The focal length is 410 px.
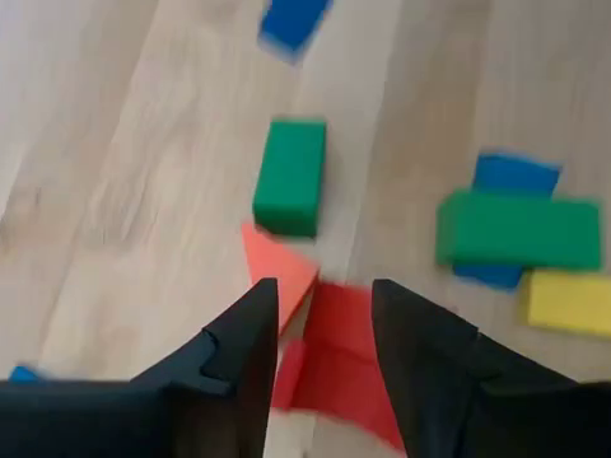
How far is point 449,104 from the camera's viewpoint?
0.722ft

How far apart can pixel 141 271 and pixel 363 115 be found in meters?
0.141

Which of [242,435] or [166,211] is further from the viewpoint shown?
[166,211]

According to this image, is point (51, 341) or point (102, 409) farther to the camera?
point (51, 341)

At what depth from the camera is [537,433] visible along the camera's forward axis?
4.6 cm

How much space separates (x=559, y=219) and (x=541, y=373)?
13.7cm

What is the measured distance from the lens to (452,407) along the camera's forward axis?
65mm

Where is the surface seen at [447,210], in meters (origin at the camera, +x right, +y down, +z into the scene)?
(0.064, -0.008, 0.190)

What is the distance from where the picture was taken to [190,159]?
21.8cm

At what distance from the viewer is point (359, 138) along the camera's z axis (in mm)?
218

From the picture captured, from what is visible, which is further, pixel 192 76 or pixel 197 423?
pixel 192 76

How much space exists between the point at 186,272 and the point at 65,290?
64mm

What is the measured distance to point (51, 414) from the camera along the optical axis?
3.4cm

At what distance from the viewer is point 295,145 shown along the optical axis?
205mm

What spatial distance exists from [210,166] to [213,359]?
16.6cm

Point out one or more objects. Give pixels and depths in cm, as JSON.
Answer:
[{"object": "orange wedge", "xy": [280, 266], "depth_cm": 17.5}, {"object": "red arch block", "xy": [336, 363], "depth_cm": 18.4}]

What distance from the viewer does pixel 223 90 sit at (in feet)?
0.743

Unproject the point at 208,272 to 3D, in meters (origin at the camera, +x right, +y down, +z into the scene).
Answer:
(-0.049, 0.022, 0.205)
